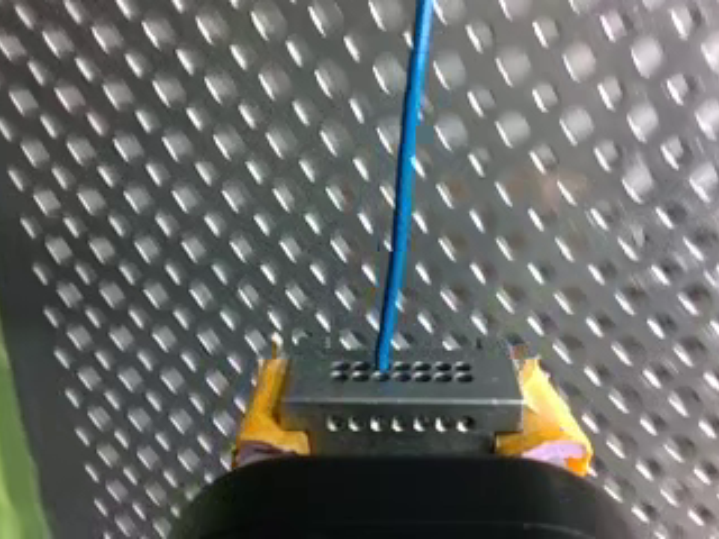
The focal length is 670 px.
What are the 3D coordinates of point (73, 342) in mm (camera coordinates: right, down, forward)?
(-122, 31, 294)

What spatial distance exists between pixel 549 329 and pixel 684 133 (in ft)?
0.257

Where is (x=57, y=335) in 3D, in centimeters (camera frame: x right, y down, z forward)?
(-12.8, 2.8, 29.5)

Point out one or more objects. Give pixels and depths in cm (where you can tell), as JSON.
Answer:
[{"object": "blue cable", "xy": [403, 212]}, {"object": "grey connector", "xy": [401, 394], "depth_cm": 11.3}]

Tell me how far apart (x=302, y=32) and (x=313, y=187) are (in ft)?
0.169

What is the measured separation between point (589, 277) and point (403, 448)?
13.8cm

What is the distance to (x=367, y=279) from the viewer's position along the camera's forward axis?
0.822 feet

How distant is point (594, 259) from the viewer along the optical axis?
227mm

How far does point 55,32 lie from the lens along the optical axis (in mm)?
249

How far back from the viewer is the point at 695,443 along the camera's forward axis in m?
0.240

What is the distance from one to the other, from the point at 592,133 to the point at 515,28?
0.041 m

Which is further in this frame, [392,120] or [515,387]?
[392,120]

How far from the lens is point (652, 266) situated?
223 mm

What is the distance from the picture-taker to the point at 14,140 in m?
0.268

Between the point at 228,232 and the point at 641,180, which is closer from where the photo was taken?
the point at 641,180

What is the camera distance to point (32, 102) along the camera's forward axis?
10.25 inches

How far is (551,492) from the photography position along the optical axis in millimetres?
79
